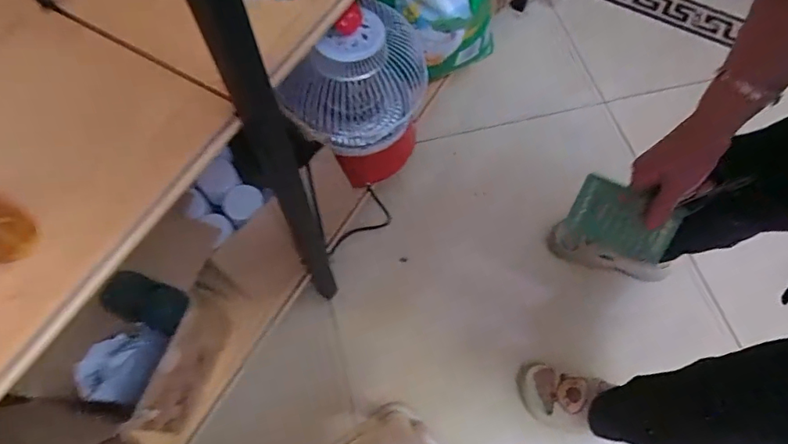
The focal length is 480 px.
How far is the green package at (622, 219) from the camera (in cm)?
52.9
